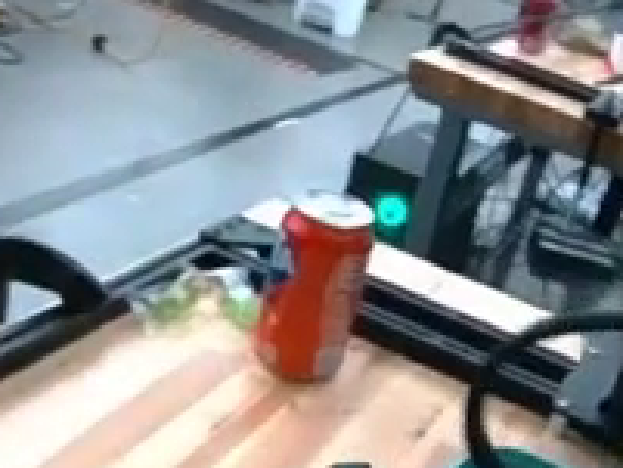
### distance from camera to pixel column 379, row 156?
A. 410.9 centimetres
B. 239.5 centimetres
B

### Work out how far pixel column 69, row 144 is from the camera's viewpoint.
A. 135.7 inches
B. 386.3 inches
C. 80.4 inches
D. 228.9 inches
A

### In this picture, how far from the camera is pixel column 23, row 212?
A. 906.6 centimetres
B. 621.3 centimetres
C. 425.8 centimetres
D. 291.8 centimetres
D

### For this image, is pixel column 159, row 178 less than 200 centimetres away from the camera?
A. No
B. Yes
A

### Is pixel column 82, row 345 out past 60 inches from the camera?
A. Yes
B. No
B

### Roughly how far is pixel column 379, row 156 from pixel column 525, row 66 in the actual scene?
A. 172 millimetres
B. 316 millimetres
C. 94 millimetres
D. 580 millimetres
D

